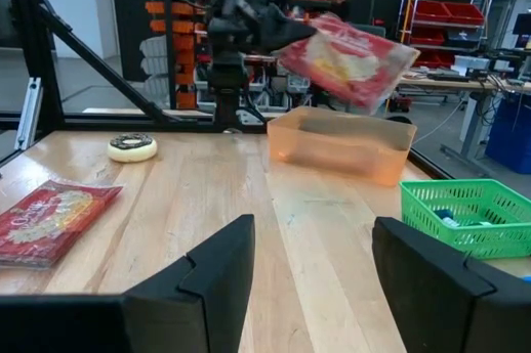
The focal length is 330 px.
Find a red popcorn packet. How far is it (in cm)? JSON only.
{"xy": [355, 62], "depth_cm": 43.3}
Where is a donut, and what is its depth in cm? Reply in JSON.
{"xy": [131, 146], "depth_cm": 58.5}
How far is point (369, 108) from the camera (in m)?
0.416
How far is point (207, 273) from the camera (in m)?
0.066
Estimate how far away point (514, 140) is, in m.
2.799
